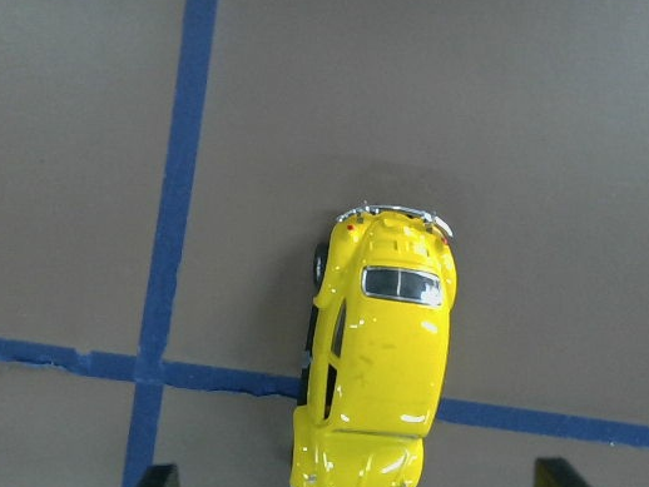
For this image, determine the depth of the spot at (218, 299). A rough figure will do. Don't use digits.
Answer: twenty-one centimetres
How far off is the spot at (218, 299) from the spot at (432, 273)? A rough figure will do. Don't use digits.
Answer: eight centimetres
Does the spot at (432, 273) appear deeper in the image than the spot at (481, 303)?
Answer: no
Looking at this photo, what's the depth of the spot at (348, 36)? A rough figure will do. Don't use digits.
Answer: twenty centimetres
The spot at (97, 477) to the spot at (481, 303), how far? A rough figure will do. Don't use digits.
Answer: sixteen centimetres
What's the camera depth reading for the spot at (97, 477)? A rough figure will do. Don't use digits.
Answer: twenty-one centimetres
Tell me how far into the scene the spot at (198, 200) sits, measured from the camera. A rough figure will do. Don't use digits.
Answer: twenty centimetres
